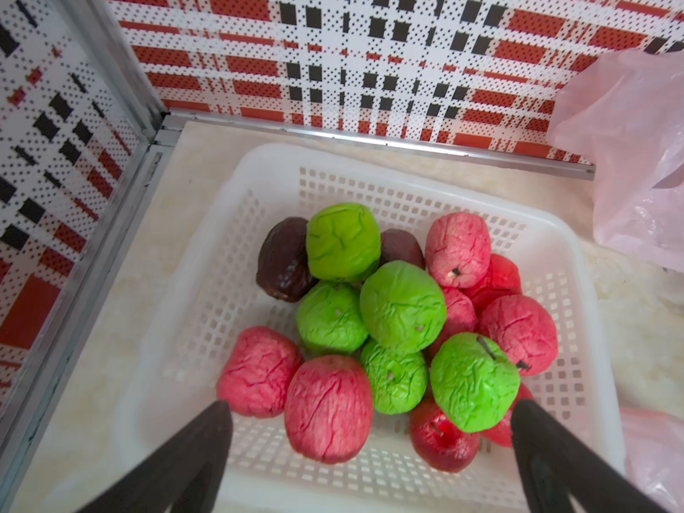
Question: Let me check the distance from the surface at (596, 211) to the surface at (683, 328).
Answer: About 0.191 metres

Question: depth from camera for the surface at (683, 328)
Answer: About 0.340 metres

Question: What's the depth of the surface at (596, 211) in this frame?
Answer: About 0.339 metres

